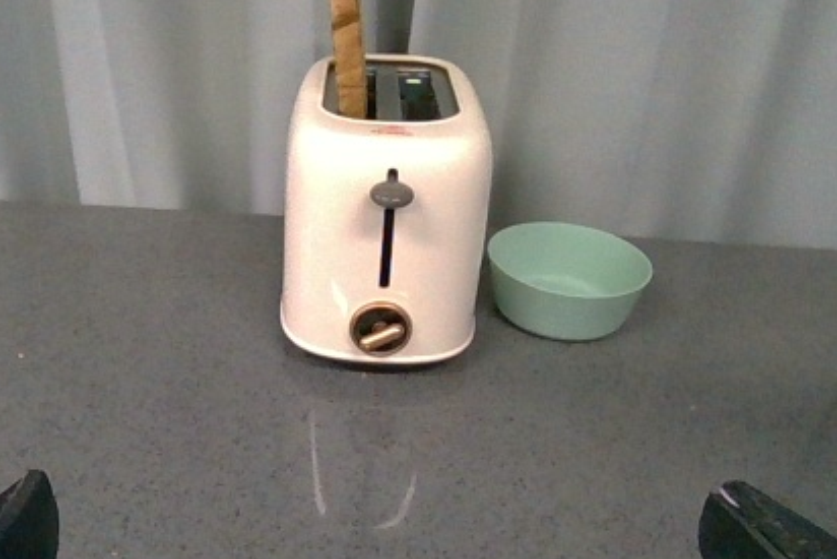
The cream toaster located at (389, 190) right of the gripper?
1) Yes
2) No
1
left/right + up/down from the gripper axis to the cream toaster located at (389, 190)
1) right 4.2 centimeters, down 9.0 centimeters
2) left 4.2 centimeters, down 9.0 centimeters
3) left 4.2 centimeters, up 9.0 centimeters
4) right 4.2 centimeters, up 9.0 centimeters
1
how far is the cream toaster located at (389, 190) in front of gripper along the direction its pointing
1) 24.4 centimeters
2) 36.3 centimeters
2
